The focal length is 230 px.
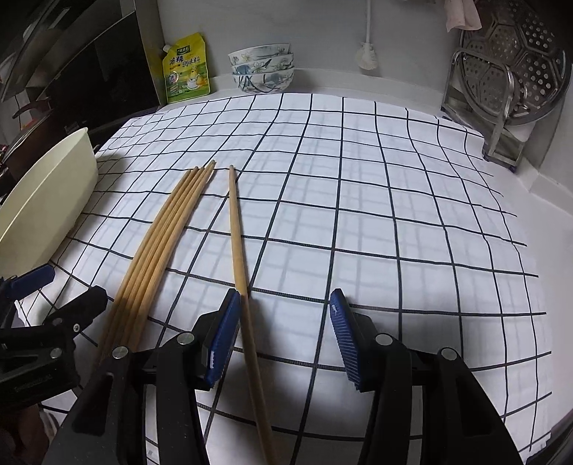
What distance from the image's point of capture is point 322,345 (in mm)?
112

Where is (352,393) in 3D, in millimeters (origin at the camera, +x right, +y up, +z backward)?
(35, -83, -93)

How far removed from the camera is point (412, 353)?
0.07m

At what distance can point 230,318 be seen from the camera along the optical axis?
94mm

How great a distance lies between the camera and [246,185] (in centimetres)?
20.2

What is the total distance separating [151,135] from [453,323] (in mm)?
458

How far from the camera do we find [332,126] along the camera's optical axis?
272 millimetres

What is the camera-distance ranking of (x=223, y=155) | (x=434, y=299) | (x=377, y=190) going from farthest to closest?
(x=223, y=155) → (x=377, y=190) → (x=434, y=299)

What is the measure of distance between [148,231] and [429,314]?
8.69 inches

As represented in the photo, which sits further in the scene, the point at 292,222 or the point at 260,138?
the point at 260,138

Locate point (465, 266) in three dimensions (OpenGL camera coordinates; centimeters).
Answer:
(13.7, -2.4, -13.2)

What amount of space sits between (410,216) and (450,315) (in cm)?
8.7

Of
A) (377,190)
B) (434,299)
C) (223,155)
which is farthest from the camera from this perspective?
(223,155)

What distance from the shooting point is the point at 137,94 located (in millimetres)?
411

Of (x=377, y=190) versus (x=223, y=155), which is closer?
(x=377, y=190)

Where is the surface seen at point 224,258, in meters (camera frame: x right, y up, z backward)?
(-0.043, -0.018, -0.153)

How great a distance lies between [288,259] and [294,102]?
0.27 metres

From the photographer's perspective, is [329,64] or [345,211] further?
[329,64]

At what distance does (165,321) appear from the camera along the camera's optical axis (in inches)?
4.85

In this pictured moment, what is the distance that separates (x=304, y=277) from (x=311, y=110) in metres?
0.26

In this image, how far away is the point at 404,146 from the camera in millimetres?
241

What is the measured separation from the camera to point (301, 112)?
29.8 centimetres

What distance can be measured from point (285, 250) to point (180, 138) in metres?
0.26
